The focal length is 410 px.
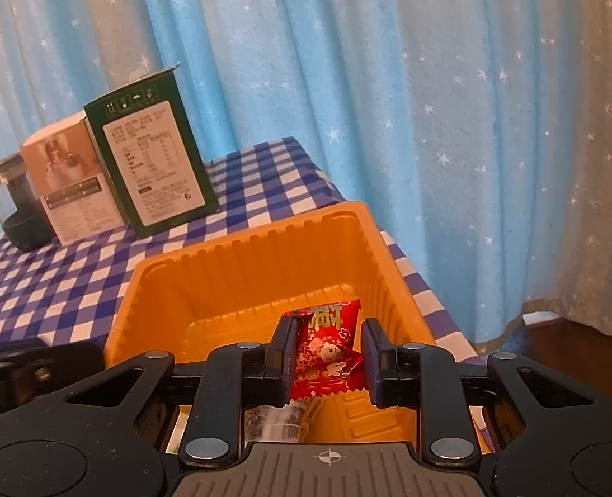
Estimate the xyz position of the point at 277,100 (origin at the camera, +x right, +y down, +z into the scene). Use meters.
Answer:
(-0.055, -0.280, 0.761)

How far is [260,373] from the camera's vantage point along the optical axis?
0.308 feet

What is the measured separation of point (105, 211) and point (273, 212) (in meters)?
0.291

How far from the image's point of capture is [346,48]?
0.736 metres

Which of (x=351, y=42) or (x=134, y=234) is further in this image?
(x=351, y=42)

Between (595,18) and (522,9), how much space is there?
0.196 m

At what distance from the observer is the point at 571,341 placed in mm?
1050

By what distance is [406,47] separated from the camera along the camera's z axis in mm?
702

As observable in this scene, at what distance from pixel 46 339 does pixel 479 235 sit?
2.781ft

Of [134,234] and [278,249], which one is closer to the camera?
[278,249]

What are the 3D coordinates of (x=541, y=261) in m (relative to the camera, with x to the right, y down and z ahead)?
(0.631, 0.041, 1.005)

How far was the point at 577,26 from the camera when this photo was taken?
2.154 feet

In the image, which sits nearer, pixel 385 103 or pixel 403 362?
pixel 403 362

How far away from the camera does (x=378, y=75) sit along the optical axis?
0.739 metres

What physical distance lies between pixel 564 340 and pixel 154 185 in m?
1.169

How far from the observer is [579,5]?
2.064 feet

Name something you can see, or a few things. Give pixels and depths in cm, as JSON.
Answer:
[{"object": "red snack packet", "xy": [324, 344], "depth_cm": 13.5}]

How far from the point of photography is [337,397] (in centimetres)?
27.1
